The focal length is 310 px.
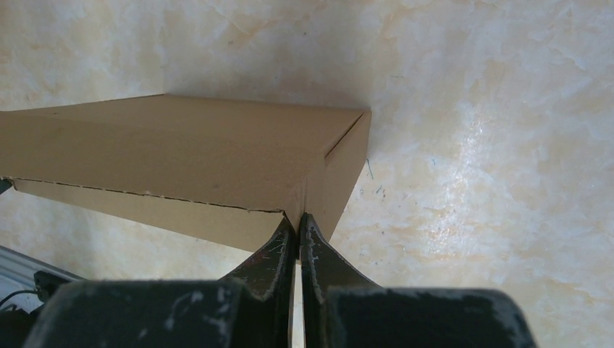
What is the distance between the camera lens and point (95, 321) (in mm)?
30

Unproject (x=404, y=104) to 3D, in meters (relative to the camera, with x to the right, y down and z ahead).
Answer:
(0.098, -0.073, 0.316)

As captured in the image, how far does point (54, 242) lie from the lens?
56.1 cm

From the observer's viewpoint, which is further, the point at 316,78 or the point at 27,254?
the point at 27,254

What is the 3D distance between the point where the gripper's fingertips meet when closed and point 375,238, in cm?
24.4

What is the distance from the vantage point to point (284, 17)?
32.4 cm

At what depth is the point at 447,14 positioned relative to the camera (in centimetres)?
28.2

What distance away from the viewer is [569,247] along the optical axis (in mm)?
313

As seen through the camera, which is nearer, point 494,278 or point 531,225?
point 531,225

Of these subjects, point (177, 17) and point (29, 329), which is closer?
point (177, 17)

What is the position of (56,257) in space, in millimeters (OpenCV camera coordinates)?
(-465, 151, 574)

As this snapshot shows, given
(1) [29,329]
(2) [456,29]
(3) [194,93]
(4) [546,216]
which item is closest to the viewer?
(2) [456,29]

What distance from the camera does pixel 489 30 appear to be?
0.276m

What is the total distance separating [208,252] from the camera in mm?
458

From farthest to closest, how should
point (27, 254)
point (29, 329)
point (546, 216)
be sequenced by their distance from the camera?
1. point (27, 254)
2. point (29, 329)
3. point (546, 216)

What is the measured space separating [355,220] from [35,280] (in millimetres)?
637

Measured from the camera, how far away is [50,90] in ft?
1.475

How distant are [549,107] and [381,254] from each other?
8.85 inches

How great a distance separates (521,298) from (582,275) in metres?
0.062

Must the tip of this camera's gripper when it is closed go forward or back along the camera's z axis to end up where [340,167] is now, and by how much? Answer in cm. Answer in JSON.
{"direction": "forward", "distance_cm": 6.6}

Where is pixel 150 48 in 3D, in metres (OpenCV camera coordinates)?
(-0.192, -0.156, 0.381)

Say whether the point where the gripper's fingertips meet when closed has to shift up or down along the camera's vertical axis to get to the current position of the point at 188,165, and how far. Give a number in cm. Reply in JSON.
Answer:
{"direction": "up", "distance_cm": 2.6}

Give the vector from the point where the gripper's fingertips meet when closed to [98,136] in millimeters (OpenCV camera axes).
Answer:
(-128, -45, 47)

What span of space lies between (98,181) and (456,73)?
0.981ft

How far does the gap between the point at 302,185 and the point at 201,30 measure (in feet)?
0.962

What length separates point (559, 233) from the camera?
31.1 cm

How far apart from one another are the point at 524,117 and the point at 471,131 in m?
0.046
